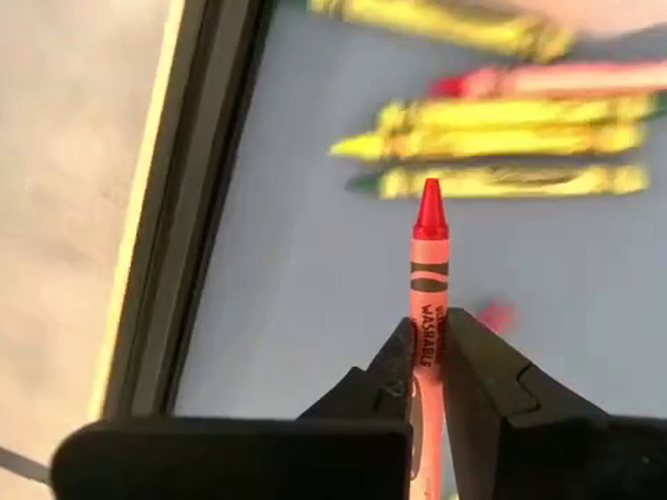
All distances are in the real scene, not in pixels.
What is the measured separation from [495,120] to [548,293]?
0.061 meters

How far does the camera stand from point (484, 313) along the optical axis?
0.504 feet

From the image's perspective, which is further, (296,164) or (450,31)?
(296,164)

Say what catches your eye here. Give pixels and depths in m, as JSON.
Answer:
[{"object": "orange crayon", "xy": [427, 300], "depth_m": 0.096}]

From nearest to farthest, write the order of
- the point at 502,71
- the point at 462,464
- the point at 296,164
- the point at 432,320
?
the point at 462,464 → the point at 432,320 → the point at 502,71 → the point at 296,164

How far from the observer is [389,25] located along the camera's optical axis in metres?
0.144

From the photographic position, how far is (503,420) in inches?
2.20

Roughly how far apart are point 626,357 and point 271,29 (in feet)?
0.537

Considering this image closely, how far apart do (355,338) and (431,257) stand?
0.078 metres

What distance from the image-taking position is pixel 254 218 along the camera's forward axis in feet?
0.547

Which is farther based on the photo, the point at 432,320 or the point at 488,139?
the point at 488,139

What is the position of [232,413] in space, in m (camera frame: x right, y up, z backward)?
(-0.040, -0.066, -0.185)

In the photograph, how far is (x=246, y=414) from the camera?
0.602ft

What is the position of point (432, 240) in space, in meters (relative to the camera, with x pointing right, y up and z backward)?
(0.022, 0.002, -0.097)

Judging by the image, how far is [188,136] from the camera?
0.150m

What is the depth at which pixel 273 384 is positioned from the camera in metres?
0.178

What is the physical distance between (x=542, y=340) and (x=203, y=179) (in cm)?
12.9

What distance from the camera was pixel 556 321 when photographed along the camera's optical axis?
5.84 inches
